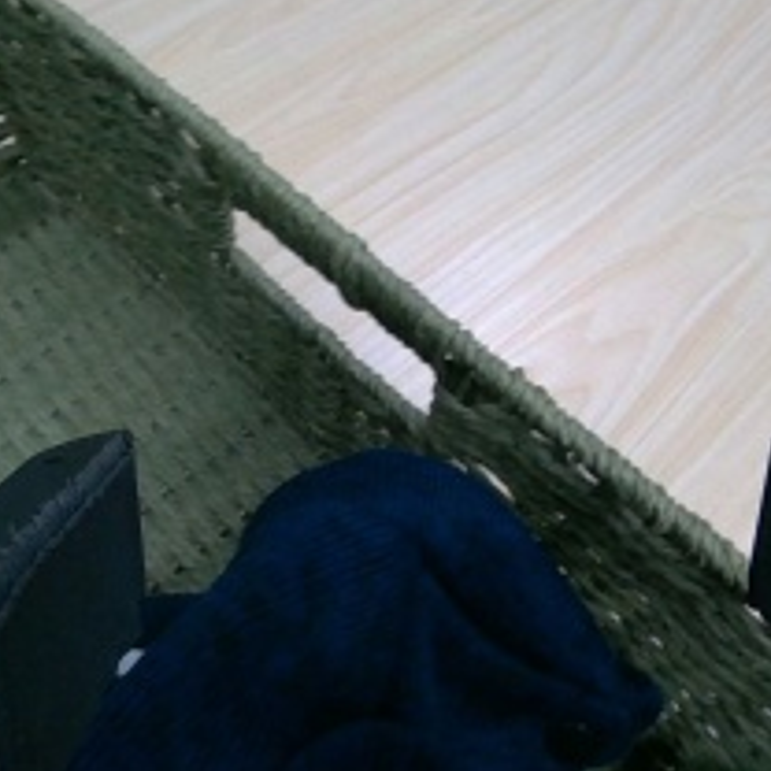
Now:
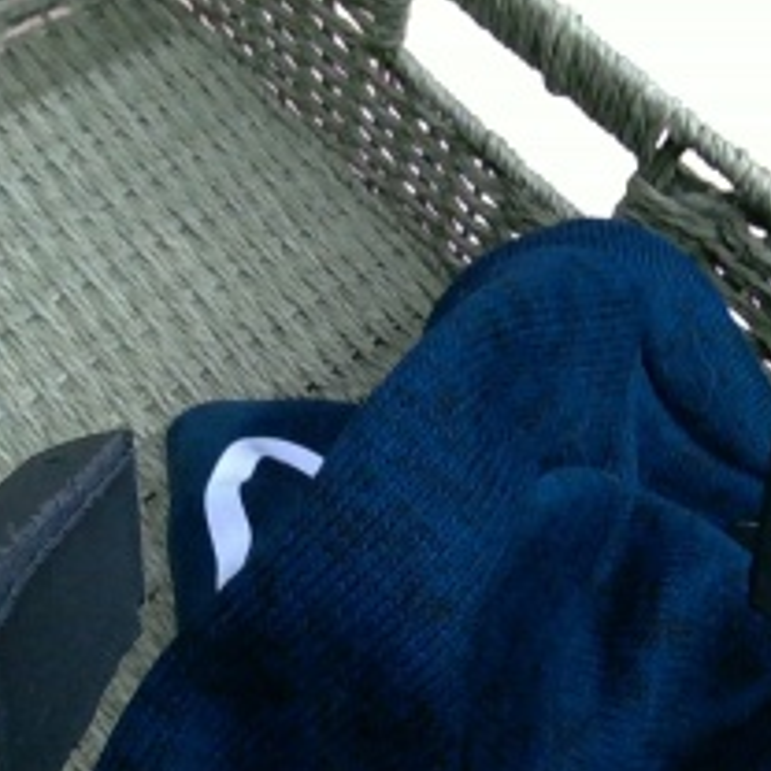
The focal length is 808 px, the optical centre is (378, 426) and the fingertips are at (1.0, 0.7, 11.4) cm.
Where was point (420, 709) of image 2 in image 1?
out of view
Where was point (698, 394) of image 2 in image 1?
[498, 611]
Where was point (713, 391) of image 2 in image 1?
[511, 608]
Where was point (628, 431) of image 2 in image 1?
[421, 661]
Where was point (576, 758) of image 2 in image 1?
out of view
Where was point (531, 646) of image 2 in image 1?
out of view
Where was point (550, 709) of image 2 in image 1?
out of view
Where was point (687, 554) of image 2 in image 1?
out of view
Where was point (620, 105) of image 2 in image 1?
[406, 327]
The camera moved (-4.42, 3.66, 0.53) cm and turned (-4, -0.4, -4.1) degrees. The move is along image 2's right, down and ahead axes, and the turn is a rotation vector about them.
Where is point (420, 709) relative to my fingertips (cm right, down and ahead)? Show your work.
In image 1: out of view, so can't triangulate
Estimated depth: about 12.6 cm
Right of the camera = (x - centre x) * depth / focal length = (420 - 378) * 12.6 / 808 = 0.7 cm
Down from the camera = (y - centre y) * depth / focal length = (709 - 426) * 12.6 / 808 = 4.4 cm
Offset = (right, down, depth) - fingertips = (0.7, 4.4, 12.6) - (1.0, 0.7, 11.4) = (-0.3, 3.7, 1.2) cm
Between the fingers? no
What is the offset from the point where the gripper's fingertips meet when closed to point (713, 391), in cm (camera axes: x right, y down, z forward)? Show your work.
In image 1: (511, 608)
Lens distortion: small
Without the rotation = (511, 608) rotated by (4, 0.4, 4.1) degrees = (504, 559)
Disparity in x = 504 - 713 = -209 px
Pixels from centre = 504 - 378 = 126 px
Depth = (focal length * move right - pixels from centre * move ahead) / disparity = (808 * (-4.42) - 126 * 0.53) / (-209) = (-3571.36 - 66.78) / (-209) = -3638.14 / (-209) = 17.4 cm
Right of the camera = (x - centre x) * depth / focal length = (713 - 378) * 17.4 / 808 = 7.2 cm
Down from the camera = (y - centre y) * depth / focal length = (391 - 426) * 17.4 / 808 = -0.8 cm
Offset = (right, down, depth) - fingertips = (7.2, -0.8, 17.4) - (1.0, 0.7, 11.4) = (6.2, -1.5, 6.0) cm
Between the fingers? no
